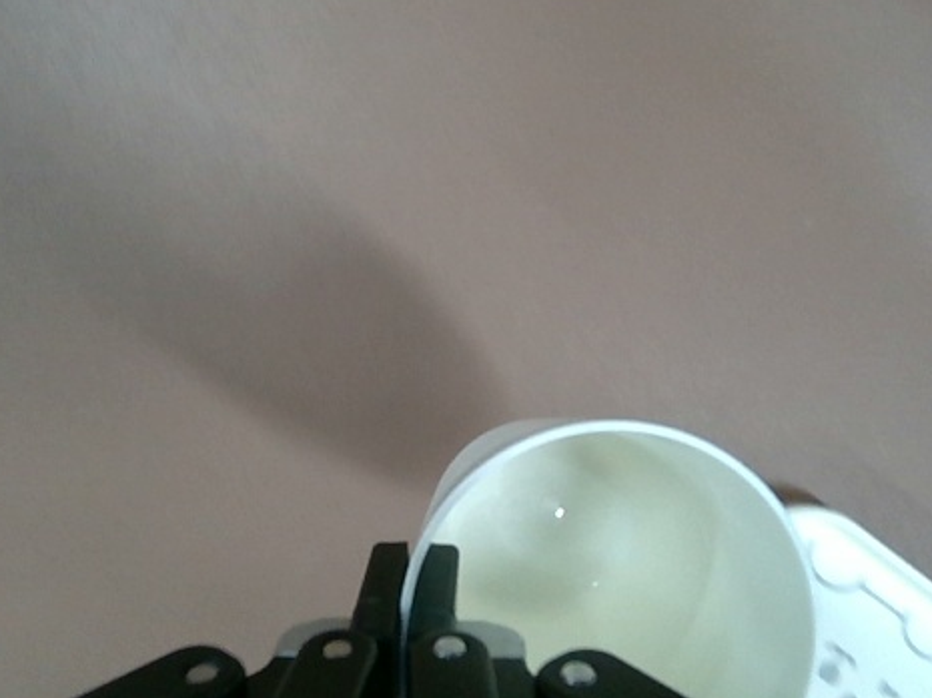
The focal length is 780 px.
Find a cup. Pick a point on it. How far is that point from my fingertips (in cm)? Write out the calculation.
Where the fingertips would meet: pixel (412, 617), depth ≈ 16.4 cm
Cup: pixel (622, 536), depth ≈ 19.9 cm
Ahead = object depth - fingertip depth = 19.9 - 16.4 = 3.5 cm
Right of the fingertips ≈ 5.2 cm
Down from the fingertips ≈ -0.8 cm
Distance = √(ahead² + right² + down²) = √(3.5² + 5.2² + (-0.8)²) = 6.3 cm
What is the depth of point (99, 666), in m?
0.282
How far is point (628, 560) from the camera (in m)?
0.198
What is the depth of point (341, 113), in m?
0.275
